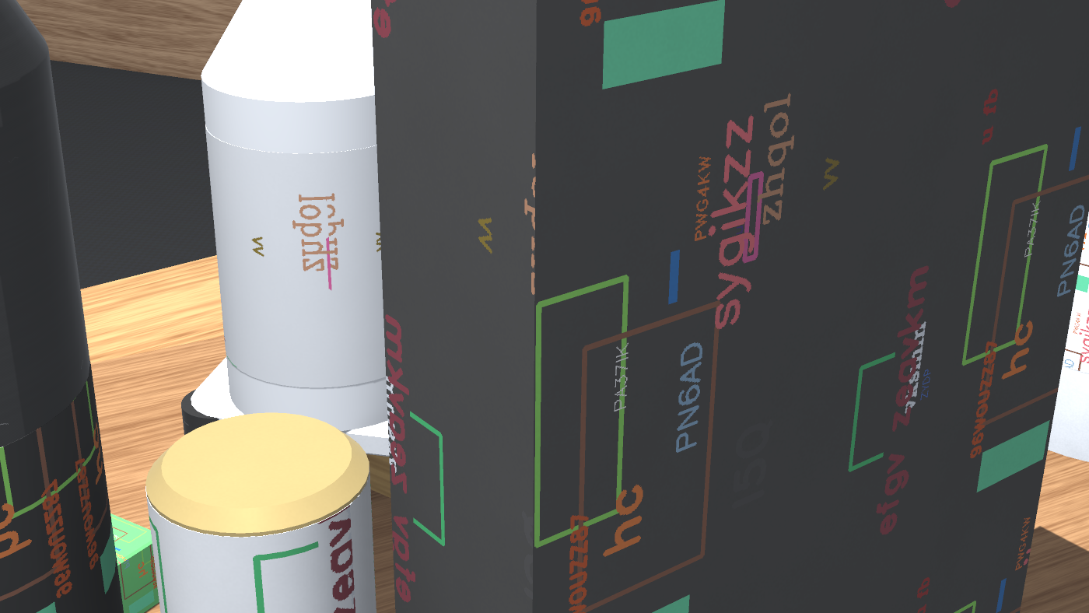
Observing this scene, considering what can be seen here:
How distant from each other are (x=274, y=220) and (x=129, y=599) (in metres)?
0.17

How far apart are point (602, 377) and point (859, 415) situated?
0.09 m

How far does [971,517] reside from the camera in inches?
16.27

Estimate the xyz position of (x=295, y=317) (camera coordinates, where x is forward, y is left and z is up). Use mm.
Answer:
(428, 72, -3)

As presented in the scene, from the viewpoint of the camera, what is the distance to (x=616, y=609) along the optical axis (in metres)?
0.33

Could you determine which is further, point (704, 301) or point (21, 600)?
point (21, 600)

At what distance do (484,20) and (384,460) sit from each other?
33.7 cm

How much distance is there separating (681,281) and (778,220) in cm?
2.9

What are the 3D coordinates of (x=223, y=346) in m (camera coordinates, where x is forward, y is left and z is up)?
(0.714, 0.154, -0.019)

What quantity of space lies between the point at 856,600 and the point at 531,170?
17.7cm

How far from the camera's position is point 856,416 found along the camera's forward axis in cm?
36.2

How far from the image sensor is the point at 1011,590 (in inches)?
17.43

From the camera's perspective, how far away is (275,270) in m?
0.42

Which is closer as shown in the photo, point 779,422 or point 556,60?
point 556,60

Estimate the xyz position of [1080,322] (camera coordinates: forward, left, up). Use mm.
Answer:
(603, -217, -6)

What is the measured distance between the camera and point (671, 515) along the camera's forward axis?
33.0 centimetres

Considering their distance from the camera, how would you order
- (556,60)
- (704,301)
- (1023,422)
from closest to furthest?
(556,60) → (704,301) → (1023,422)

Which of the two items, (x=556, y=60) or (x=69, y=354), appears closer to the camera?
(x=556, y=60)

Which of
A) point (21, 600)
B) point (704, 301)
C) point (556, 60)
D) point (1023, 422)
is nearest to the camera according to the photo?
point (556, 60)

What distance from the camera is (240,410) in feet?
1.49

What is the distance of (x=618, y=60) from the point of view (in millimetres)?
275

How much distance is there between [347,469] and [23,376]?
76 mm

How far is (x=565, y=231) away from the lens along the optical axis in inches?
11.08
